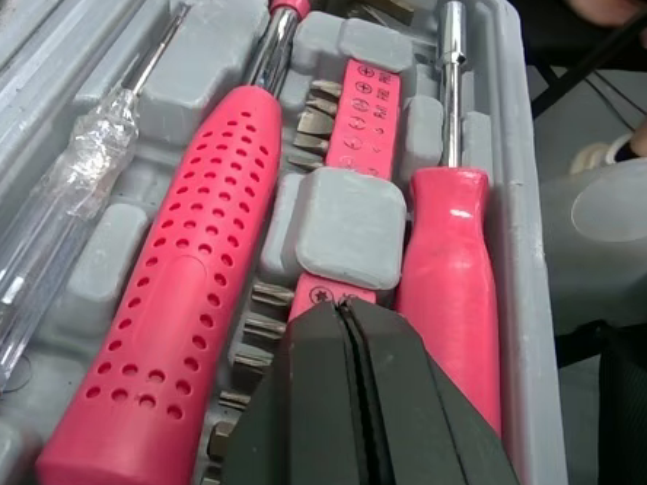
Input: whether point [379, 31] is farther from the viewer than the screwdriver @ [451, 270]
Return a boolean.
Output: True
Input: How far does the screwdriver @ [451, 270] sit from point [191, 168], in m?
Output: 0.059 meters
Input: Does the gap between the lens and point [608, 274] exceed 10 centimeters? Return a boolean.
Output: True
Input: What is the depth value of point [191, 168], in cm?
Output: Approximately 12.4 centimeters.
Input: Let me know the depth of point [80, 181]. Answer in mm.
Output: I'd estimate 113 millimeters.
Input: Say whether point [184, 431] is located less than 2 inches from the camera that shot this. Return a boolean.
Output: False
